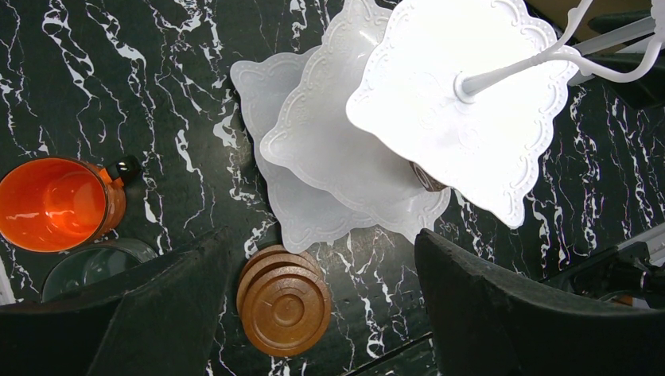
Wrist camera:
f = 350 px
### Which is the more distant of pixel (342,83) and pixel (532,114)?
pixel (342,83)

### Which is the more distant of pixel (328,164) and pixel (375,311)?
pixel (375,311)

### Which is the more distant of pixel (260,56) and pixel (626,30)?
pixel (260,56)

### the depth at pixel (24,28)? (Unit: millimetres) Digits only.
364

### need distance pixel (626,30) to pixel (328,164)
(Unit: millimetres) Digits only.
316

